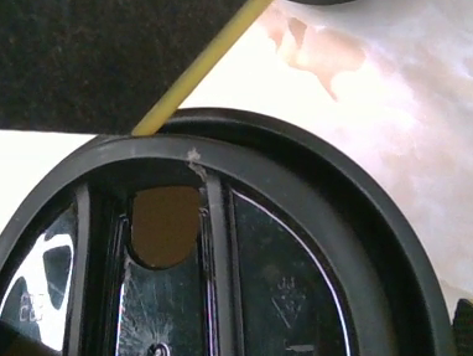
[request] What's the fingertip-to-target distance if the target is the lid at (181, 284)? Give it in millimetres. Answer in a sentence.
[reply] The distance separating the lid at (181, 284) from the fingertips is 13 millimetres.
